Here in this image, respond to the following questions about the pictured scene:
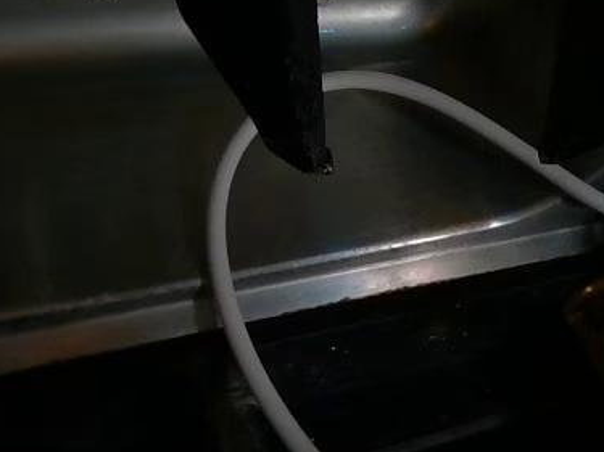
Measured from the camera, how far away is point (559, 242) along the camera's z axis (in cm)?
40.4

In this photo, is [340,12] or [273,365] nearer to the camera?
[273,365]

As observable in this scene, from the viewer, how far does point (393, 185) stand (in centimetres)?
39.7

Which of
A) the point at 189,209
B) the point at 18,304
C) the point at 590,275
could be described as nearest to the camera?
the point at 18,304

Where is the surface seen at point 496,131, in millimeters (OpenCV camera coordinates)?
(119, -58, 383)

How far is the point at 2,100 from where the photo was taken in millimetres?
397

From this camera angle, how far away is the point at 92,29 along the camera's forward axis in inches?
16.25

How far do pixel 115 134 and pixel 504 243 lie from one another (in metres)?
0.25

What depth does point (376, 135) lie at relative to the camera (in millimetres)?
418

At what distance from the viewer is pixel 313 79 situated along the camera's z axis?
0.09 m

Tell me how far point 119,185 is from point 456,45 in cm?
25.1

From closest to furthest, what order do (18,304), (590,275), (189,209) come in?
1. (18,304)
2. (189,209)
3. (590,275)

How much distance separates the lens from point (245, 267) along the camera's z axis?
36.0 cm

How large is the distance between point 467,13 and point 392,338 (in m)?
0.24

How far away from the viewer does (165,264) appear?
35.4 centimetres

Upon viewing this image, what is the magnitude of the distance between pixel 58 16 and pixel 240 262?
0.620 feet

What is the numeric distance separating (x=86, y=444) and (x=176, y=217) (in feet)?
0.47

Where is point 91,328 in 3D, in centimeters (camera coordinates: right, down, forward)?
(-10.6, 5.3, 33.7)

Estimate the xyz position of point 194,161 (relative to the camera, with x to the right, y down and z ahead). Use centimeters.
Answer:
(-6.3, -3.8, 39.4)

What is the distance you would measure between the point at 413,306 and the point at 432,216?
0.06 metres

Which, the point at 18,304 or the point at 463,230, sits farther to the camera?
the point at 463,230

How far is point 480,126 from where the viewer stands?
0.39 meters
